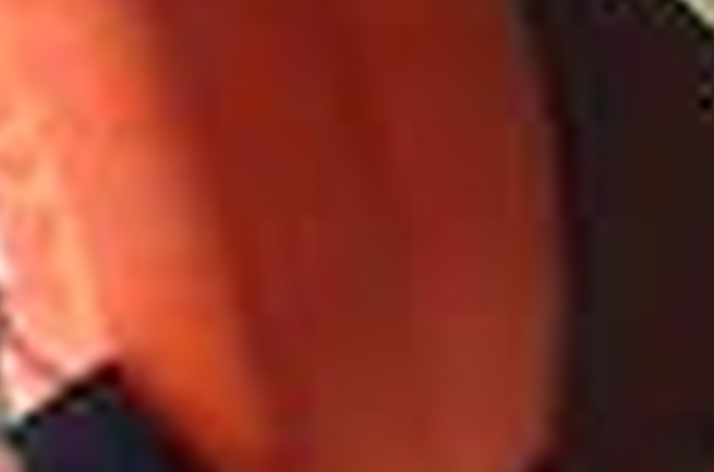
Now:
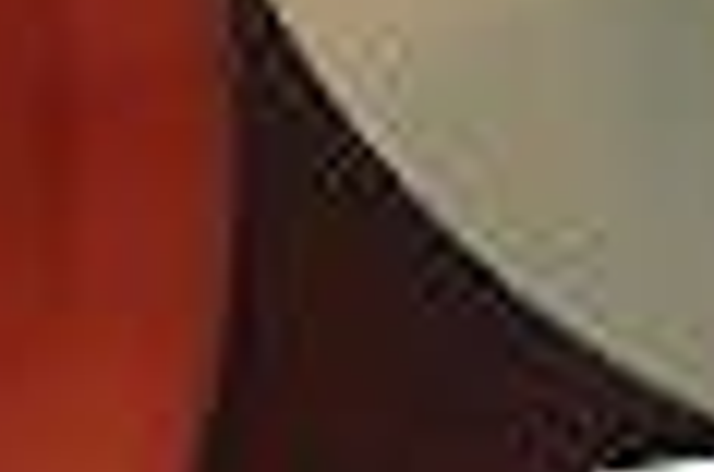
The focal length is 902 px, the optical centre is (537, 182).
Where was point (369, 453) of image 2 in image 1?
out of view
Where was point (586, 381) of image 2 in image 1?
out of view
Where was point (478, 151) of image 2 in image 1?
out of view
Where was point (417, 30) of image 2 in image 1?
out of view
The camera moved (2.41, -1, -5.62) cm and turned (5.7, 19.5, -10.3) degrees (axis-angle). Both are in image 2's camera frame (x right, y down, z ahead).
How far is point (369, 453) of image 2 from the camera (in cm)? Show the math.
Same point in image 1: out of view, so can't triangulate
Estimated depth ~ 121.8 cm
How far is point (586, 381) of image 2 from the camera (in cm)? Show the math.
Same point in image 1: out of view, so can't triangulate
Estimated depth ~ 113.3 cm
